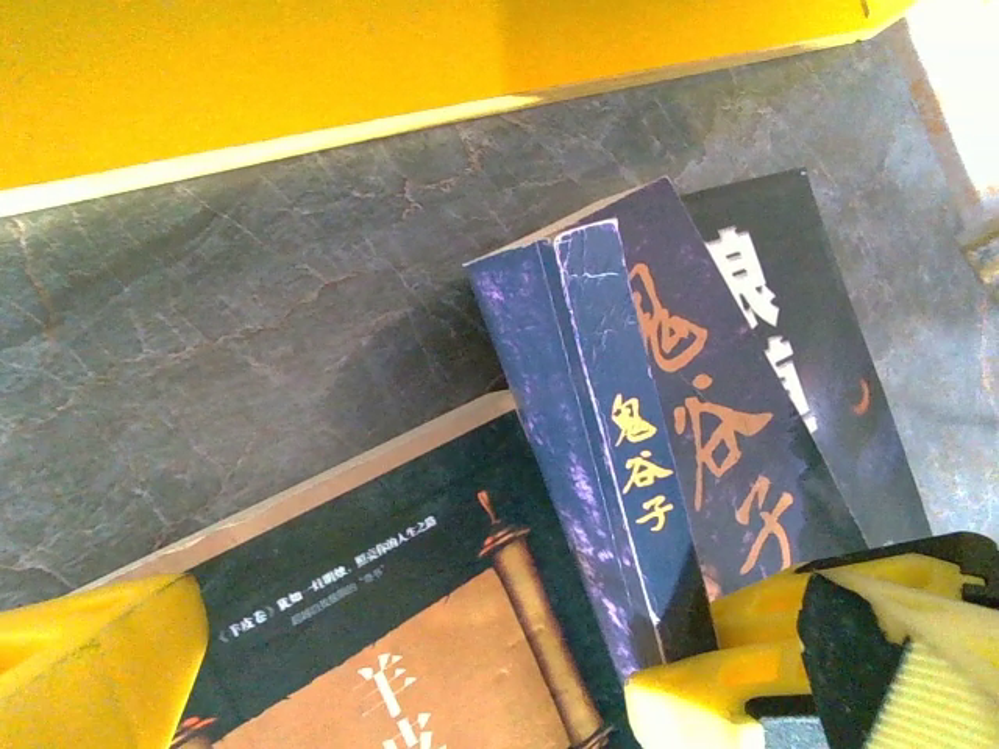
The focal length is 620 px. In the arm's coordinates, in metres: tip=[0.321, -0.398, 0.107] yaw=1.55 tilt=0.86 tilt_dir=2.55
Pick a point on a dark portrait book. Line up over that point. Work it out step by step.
Dark portrait book: pixel (760, 227)
Going straight down, the gripper lands at: (349, 574)
Offset right in the picture ≈ 0.168 m
Offset up in the picture ≈ 0.134 m
Picture right, in the arm's axes = (cos(yaw), sin(yaw)) = (cos(1.55), sin(1.55)) = (0.021, 1.000)
Picture up, in the arm's axes = (-sin(yaw), cos(yaw)) = (-1.000, 0.021)
Move = offset right × picture right + offset up × picture up = 0.168 × (0.021, 1.000) + 0.134 × (-1.000, 0.021) = (-0.130, 0.171) m
New position = tip + move = (0.321, -0.398) + (-0.130, 0.171) = (0.191, -0.227) m
Length of the move = √((-0.130)² + 0.171²) = 0.215 m
Lined up to begin with (within 0.02 m)? 0.215 ≥ 0.02, so no
